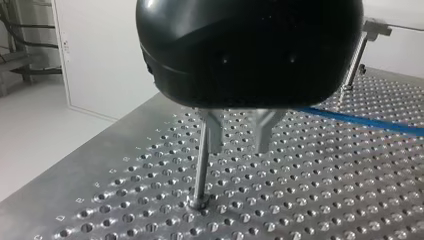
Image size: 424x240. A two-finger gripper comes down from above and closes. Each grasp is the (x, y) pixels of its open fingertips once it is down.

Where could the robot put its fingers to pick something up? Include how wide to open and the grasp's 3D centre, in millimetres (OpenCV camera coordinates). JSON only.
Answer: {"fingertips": [[184, 141], [234, 147]], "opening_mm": 36, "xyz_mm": [-4, 13, 222]}

